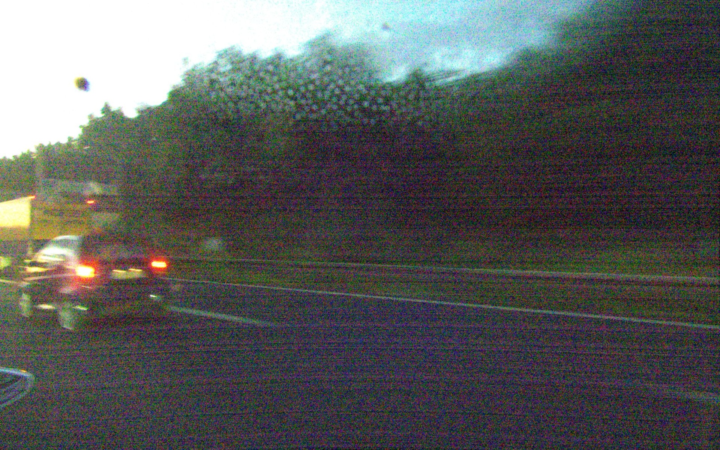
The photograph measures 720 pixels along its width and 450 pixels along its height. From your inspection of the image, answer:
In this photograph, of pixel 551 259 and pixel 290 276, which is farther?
pixel 290 276

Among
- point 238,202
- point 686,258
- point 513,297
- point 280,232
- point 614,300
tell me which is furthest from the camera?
point 238,202

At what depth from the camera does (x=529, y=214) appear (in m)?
13.6

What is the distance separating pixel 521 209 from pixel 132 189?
34811 mm

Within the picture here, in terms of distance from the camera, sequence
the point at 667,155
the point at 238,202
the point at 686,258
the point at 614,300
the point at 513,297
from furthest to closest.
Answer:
the point at 238,202, the point at 667,155, the point at 686,258, the point at 513,297, the point at 614,300

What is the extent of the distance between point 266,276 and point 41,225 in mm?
8275

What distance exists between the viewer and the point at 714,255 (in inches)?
372

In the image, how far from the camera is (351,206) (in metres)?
19.2

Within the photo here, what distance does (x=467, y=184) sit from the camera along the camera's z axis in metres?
15.1

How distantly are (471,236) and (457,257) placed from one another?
1.57m

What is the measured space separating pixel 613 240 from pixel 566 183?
2372 millimetres

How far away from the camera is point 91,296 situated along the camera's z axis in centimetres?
543

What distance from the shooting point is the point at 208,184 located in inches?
1152

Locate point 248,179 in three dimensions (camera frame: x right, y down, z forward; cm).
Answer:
(-773, -350, 2542)

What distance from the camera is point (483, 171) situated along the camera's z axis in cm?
1437

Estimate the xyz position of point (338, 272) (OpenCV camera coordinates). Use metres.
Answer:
(-0.64, 1.11, 10.64)

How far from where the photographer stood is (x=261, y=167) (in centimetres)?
2266

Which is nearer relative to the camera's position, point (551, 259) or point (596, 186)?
point (551, 259)

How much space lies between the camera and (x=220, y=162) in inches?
947

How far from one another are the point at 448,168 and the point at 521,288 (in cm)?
729

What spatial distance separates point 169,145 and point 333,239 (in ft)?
55.6

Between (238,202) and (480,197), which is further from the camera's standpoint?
(238,202)

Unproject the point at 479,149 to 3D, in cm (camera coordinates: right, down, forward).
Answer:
(502, -334, 1551)
